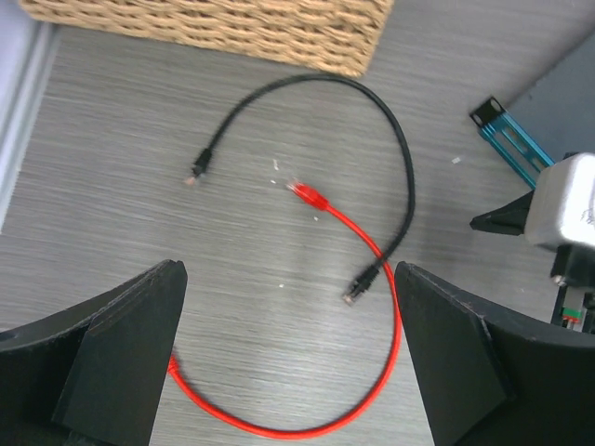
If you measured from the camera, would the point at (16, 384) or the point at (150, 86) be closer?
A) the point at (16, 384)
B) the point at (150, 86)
A
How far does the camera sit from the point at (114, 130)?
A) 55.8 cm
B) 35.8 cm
B
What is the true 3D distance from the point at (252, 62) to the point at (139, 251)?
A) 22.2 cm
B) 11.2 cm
A
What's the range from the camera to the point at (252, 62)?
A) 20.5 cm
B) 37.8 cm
B
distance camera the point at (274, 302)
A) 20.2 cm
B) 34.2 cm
B
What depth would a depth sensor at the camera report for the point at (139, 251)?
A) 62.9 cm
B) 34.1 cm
B
